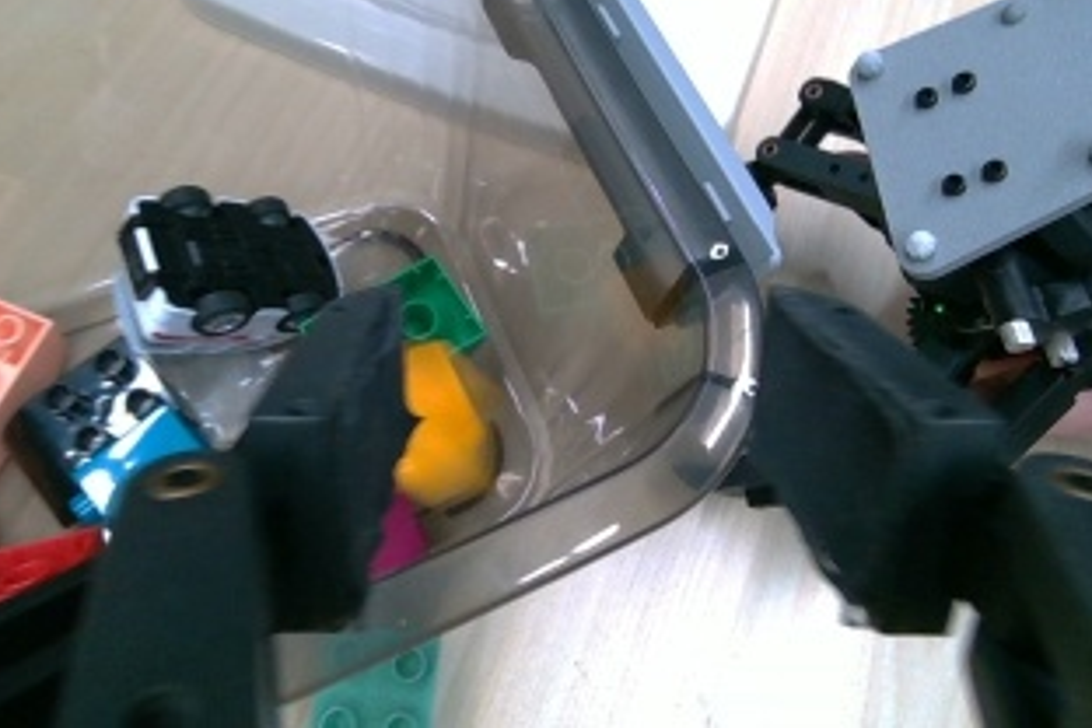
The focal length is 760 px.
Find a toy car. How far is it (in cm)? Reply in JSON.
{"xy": [225, 281], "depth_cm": 21.2}
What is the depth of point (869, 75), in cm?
16.4
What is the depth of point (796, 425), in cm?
9.0
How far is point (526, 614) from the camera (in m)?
0.23
